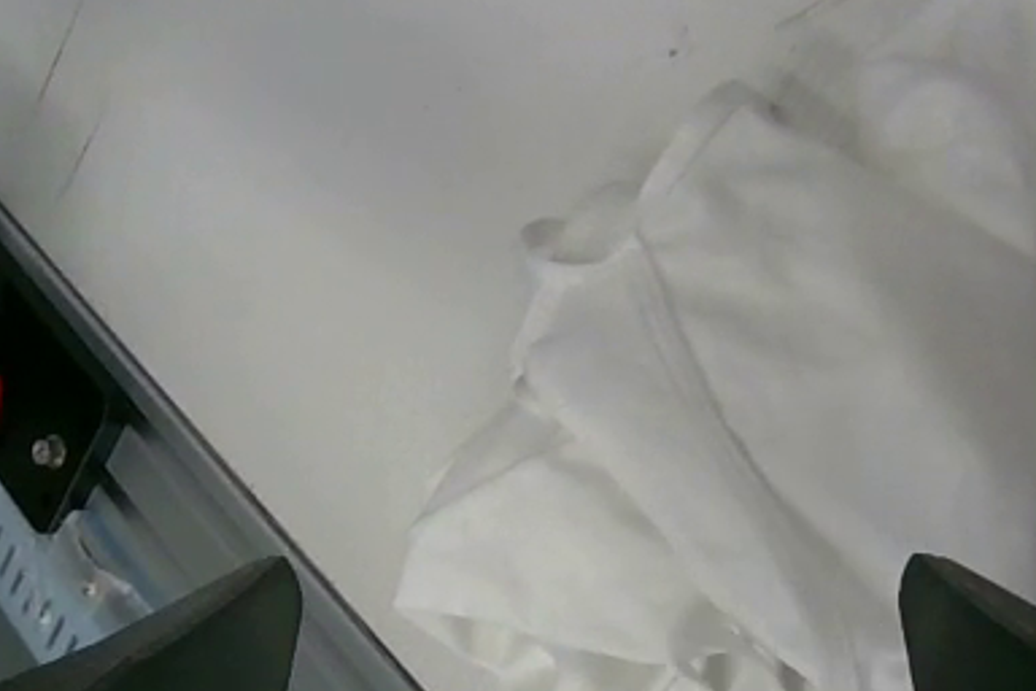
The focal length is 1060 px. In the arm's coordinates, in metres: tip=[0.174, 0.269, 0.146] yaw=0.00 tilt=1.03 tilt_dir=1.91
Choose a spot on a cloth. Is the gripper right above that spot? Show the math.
Cloth: pixel (808, 357)
Spot straight below the gripper: (825, 564)
Error right in the image ≈ 0.000 m
Error up in the image ≈ 0.047 m
Image right, in the arm's axes = (cos(yaw), sin(yaw)) = (cos(0.00), sin(0.00)) = (1.000, 0.000)
Image up, in the arm's axes = (-sin(yaw), cos(yaw)) = (0.000, 1.000)
Move = error right · image right + error up · image up = 0.000 · (1.000, 0.000) + 0.047 · (0.000, 1.000) = (0.000, 0.047) m
Goal = tip + move = (0.174, 0.269) + (0.000, 0.047) = (0.174, 0.316) m
Distance to move = √(0.000² + 0.047²) = 0.047 m
Lined up (within 0.02 m)? 0.047 ≥ 0.02, so no
